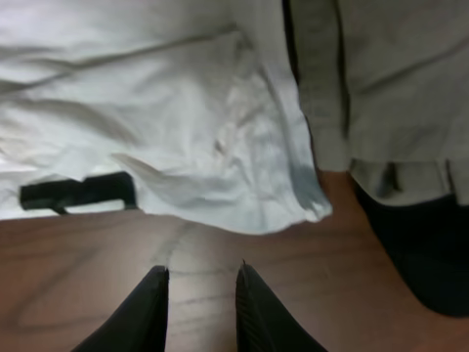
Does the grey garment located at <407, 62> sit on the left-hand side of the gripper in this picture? no
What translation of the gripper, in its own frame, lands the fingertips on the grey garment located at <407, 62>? 4.4 in to the right, then 2.2 in up, then 4.4 in forward
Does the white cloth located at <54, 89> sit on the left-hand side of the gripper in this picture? yes
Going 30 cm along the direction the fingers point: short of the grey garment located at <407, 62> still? no
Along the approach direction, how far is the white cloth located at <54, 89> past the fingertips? 6.1 in
